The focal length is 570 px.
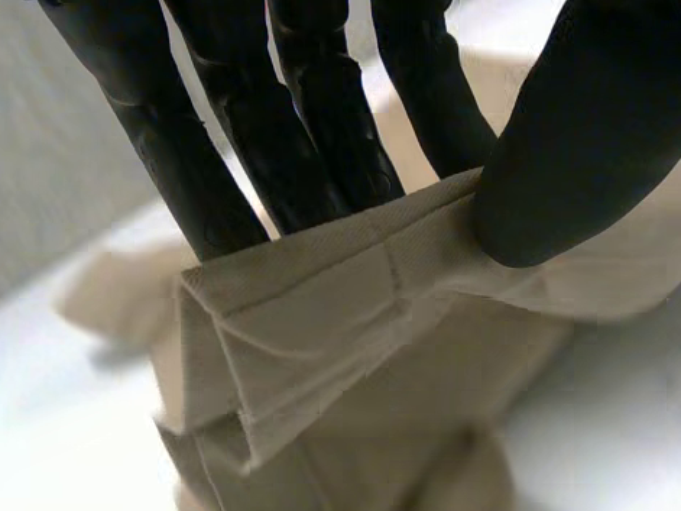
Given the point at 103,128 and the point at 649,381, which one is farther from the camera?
the point at 103,128

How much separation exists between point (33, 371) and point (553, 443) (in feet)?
1.441

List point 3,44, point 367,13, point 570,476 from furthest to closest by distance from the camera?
point 367,13, point 3,44, point 570,476

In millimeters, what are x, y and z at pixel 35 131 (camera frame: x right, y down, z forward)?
(-340, -138, 670)

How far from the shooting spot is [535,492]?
0.192m

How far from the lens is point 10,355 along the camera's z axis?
540mm

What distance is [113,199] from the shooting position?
28.60 inches

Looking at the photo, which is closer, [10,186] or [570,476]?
[570,476]

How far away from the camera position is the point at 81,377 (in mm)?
441

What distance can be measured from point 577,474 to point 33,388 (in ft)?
1.391

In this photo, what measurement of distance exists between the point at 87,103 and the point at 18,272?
0.213m

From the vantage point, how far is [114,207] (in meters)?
0.729

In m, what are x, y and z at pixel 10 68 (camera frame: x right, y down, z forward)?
(-0.352, -0.199, 0.647)

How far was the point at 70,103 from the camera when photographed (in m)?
0.681

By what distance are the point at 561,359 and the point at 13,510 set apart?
0.316 meters

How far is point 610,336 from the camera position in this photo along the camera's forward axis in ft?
0.762

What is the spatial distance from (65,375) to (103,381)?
57 mm

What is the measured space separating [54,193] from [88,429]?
1.332 ft

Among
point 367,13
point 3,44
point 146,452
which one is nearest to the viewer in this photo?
point 146,452

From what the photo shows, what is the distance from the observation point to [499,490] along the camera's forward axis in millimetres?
197

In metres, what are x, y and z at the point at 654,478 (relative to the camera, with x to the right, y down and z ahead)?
(0.104, 0.074, 0.177)

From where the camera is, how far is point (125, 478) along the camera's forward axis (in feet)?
1.028
